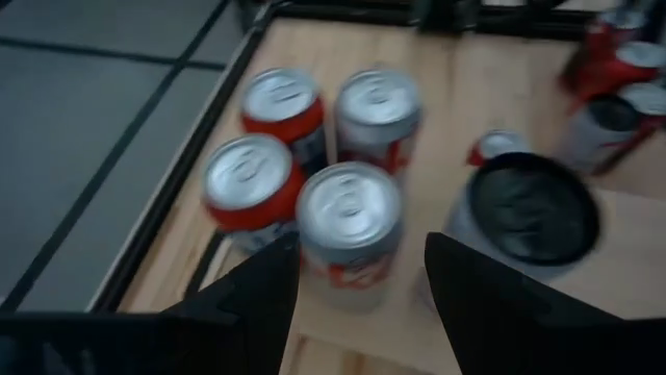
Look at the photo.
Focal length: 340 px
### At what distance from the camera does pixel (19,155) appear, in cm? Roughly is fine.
Around 167 cm.

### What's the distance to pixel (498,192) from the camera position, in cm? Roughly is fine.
Roughly 15 cm.

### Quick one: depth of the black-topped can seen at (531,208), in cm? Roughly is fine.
14 cm.

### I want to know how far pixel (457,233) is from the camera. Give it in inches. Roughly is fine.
Pixel (457,233) sits about 6 in away.

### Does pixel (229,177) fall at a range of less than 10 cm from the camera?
No

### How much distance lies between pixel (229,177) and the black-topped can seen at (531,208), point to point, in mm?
Around 157 mm.

